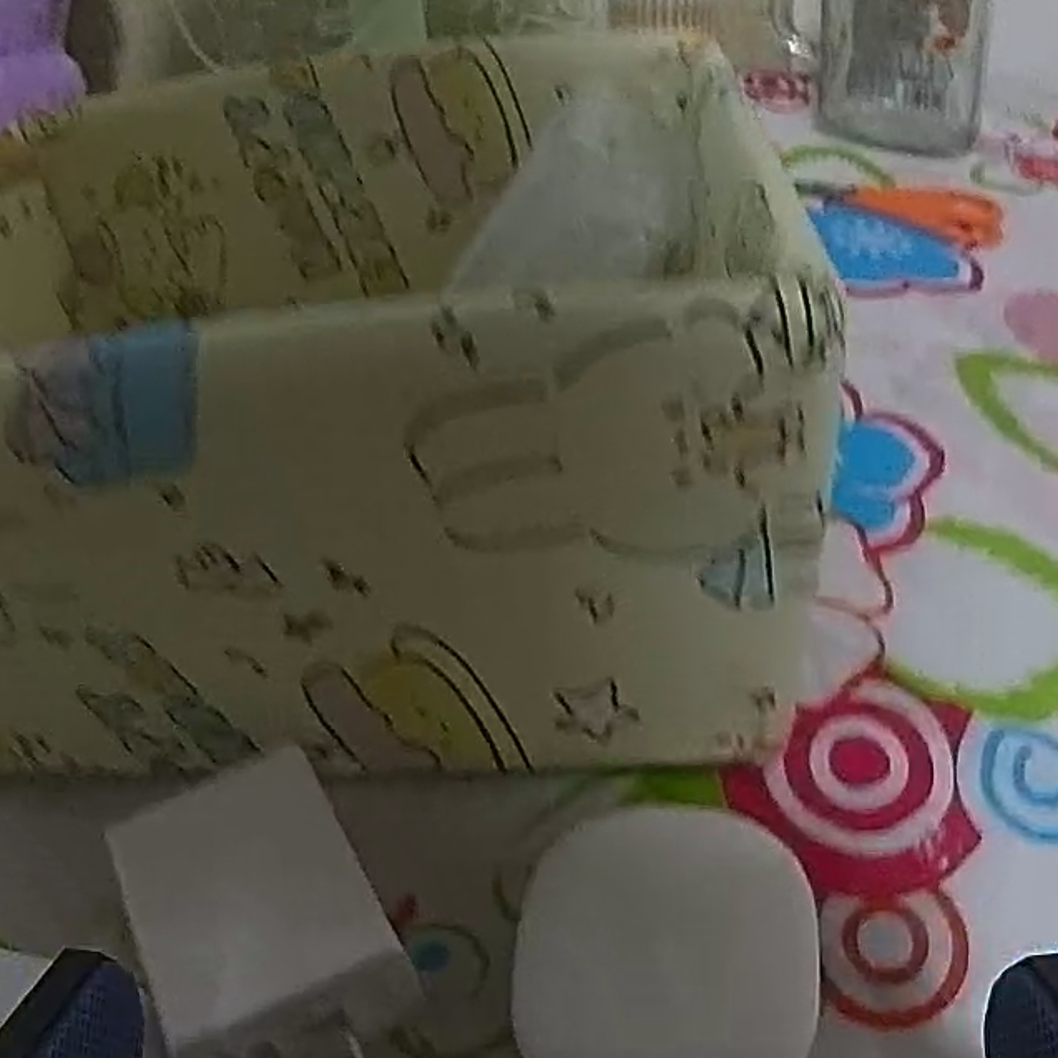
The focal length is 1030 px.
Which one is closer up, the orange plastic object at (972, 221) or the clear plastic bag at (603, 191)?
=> The clear plastic bag.
